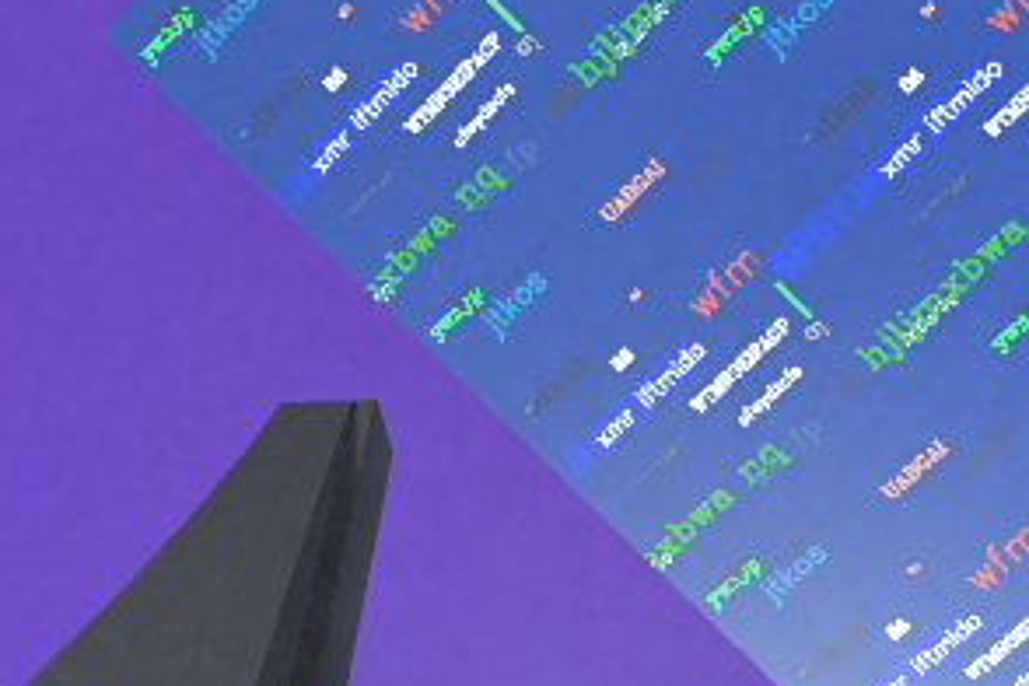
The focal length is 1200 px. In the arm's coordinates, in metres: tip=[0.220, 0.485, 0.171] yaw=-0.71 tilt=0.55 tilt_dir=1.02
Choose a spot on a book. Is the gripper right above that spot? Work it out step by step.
Book: at (799, 131)
Spot straight below the gripper: (789, 229)
Offset right in the image ≈ 0.001 m
Offset up in the image ≈ 0.017 m
Image right, in the arm's axes = (cos(yaw), sin(yaw)) = (cos(-0.71), sin(-0.71)) = (0.758, -0.652)
Image up, in the arm's axes = (-sin(yaw), cos(yaw)) = (0.652, 0.758)
Move = offset right * image right + offset up * image up = 0.001 * (0.758, -0.652) + 0.017 * (0.652, 0.758) = (0.012, 0.012) m
Target = tip + move = (0.220, 0.485) + (0.012, 0.012) = (0.232, 0.497) m
Length of the move = sqrt(0.012^2 + 0.012^2) = 0.017 m
Lined up (within 0.02 m)? 0.017 < 0.02, so yes
